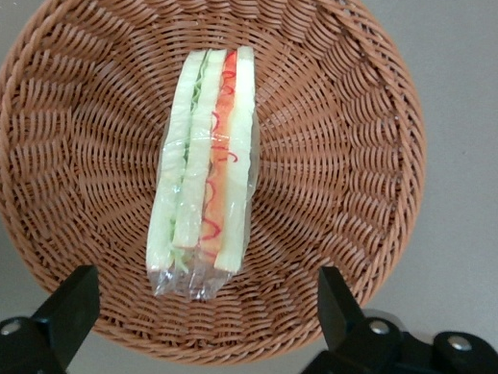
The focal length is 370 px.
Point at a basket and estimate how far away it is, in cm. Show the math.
Location: (333, 89)
Endpoints: (33, 274), (379, 25)
Size in the image = √((379 - 33)² + (274 - 25)²) = 426 px
True size ≈ 28.7 cm
Depth = focal length · true size / size in the image = 370 · 28.7 / 426 = 24.9 cm
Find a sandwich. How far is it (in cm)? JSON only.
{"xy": [206, 176], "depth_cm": 19.7}
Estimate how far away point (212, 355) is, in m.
0.272
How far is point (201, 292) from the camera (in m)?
0.185
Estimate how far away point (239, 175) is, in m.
0.200
